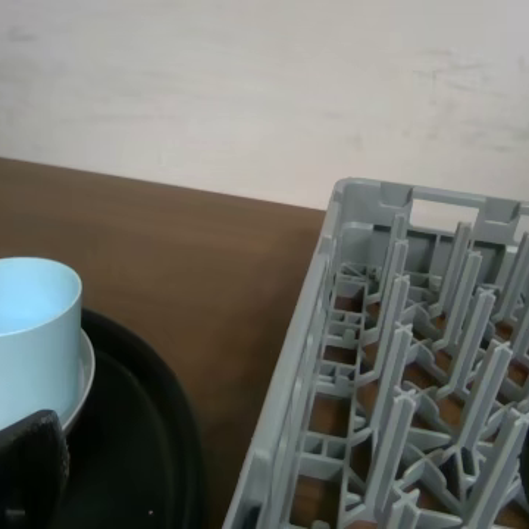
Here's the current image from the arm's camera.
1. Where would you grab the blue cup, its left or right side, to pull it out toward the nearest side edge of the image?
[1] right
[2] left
[2] left
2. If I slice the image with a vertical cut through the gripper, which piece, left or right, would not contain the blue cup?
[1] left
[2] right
[2] right
